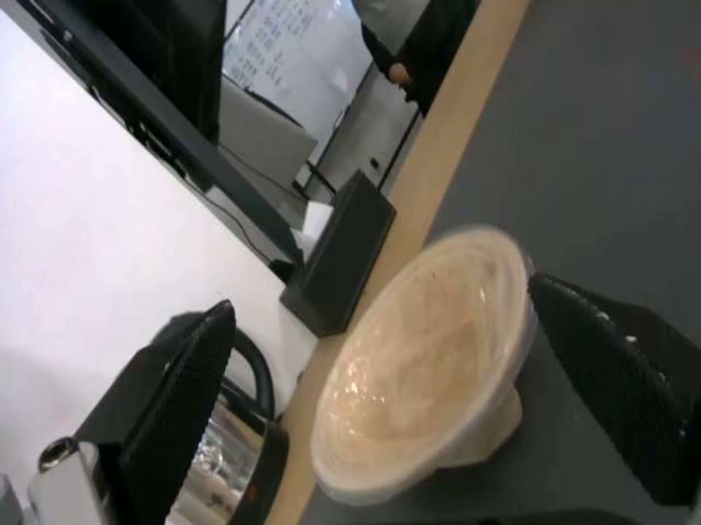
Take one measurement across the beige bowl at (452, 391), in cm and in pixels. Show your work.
Real span ≈ 14.4 cm
Endpoints: (359, 321), (509, 434)
Span in the image = √((509 - 359)² + (434 - 321)²) = 188 px
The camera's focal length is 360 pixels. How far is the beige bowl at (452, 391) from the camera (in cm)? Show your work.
Depth = focal length × real span / span in the image = 360 × 14.4 / 188 = 27.6 cm
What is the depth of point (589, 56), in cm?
36.3
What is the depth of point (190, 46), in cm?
65.1
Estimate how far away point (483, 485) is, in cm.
22.6
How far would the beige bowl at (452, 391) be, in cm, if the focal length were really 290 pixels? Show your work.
Depth = focal length × real span / span in the image = 290 × 14.4 / 188 = 22.2 cm
